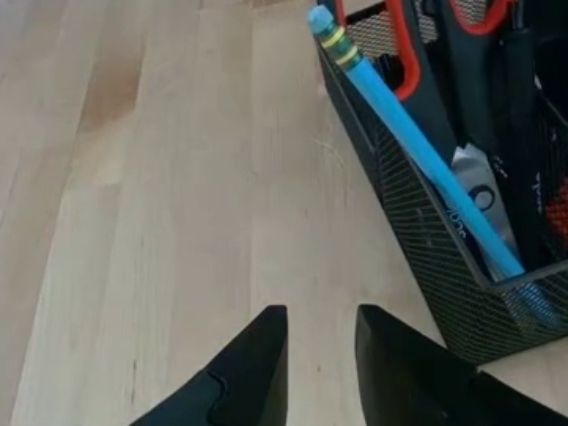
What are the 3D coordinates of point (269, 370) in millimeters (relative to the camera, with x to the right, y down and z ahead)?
(-2, 23, 74)

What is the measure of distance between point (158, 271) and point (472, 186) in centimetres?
18.6

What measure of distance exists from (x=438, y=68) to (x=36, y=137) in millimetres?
323

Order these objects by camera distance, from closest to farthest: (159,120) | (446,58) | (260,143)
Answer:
1. (446,58)
2. (260,143)
3. (159,120)

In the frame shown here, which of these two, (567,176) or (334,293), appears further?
(334,293)

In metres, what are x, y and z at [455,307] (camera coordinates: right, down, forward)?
(0.072, 0.040, 0.216)

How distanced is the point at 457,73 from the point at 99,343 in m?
0.227

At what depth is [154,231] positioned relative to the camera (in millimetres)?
318

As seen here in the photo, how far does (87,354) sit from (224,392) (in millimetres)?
242

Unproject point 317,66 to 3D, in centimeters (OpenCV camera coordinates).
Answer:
(2.3, -10.3, 37.0)

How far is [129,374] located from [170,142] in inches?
6.52

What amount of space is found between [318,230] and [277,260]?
2.9 centimetres

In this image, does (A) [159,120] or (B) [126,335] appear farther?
(A) [159,120]

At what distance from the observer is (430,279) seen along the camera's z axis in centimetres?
23.3

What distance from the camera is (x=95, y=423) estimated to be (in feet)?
0.835

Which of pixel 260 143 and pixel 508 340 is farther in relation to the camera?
pixel 260 143

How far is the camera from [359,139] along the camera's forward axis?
29.4cm

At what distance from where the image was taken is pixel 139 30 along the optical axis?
443mm

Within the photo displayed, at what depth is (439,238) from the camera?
0.200 metres

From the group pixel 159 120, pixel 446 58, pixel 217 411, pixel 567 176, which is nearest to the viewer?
pixel 217 411

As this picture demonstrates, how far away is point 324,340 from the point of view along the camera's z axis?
10.07 inches

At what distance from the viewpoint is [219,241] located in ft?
0.998

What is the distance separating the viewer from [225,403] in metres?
0.064
